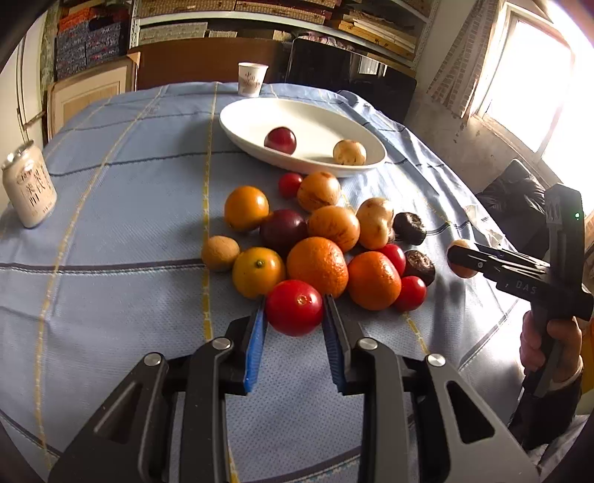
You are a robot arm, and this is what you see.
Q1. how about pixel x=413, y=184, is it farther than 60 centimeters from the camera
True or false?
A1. false

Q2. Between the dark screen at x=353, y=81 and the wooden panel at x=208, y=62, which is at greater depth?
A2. the dark screen

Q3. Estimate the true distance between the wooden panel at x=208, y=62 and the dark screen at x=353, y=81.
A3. 87.1 centimeters

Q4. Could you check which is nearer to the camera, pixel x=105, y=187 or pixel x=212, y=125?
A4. pixel x=105, y=187

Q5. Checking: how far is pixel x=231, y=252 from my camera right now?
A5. 15.8 centimeters

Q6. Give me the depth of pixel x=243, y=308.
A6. 15.2 centimeters

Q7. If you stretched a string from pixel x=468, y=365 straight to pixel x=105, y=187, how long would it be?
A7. 41.6 centimeters

